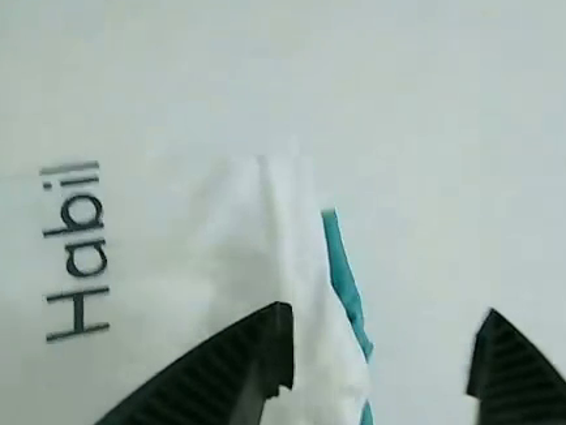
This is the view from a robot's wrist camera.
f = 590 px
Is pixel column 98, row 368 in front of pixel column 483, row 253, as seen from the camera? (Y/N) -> Y
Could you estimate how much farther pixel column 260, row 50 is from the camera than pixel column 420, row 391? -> 5.1 cm
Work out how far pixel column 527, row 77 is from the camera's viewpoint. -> 27.4 cm
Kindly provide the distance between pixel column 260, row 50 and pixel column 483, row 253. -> 13.1 cm
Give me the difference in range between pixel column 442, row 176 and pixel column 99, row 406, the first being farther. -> 8.2 cm
